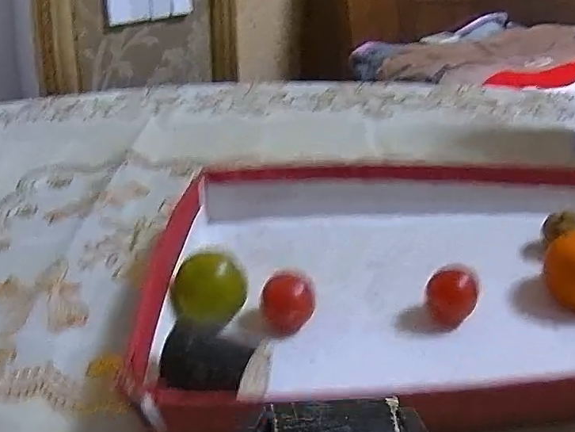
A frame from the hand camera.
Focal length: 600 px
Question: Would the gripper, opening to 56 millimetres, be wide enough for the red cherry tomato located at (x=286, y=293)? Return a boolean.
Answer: true

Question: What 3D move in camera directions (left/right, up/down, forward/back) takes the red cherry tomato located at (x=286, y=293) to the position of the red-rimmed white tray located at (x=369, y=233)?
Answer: 44 millimetres right, 34 millimetres up and 89 millimetres forward

